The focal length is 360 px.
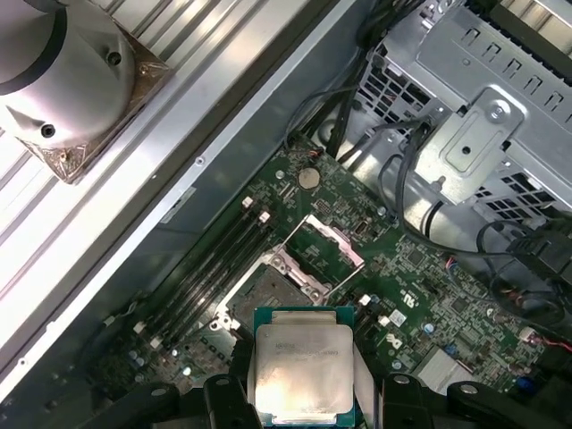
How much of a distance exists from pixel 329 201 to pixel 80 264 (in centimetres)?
21.5

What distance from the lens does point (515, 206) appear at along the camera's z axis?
11.85 inches

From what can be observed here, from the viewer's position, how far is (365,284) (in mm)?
326

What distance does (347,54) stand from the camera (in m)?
0.307

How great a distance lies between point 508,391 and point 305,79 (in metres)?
0.322

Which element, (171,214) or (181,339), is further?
(181,339)

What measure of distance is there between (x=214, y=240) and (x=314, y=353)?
19.6 cm

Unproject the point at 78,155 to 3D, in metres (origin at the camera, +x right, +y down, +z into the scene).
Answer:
(-0.207, -0.063, 0.355)

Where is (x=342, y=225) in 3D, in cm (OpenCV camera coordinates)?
(5.5, 0.7, 33.1)

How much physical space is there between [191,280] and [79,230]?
0.137 meters

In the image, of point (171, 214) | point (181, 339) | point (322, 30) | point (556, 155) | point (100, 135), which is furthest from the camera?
point (100, 135)

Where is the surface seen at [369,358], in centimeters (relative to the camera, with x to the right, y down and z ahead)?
(3.3, 5.4, 13.6)

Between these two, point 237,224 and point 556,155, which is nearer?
point 556,155

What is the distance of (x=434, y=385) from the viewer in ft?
1.017

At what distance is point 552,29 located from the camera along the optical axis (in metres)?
0.355

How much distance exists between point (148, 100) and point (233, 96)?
219mm

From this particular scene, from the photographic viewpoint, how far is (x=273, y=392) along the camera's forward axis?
0.154m

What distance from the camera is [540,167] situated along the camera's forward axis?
9.90 inches

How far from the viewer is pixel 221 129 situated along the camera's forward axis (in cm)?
18.7

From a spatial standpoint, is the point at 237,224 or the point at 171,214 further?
the point at 237,224

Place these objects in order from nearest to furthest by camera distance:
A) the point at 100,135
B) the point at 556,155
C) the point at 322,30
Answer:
the point at 322,30, the point at 556,155, the point at 100,135

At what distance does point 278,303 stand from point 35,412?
7.47 inches

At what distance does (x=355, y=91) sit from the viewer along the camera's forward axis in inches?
13.21
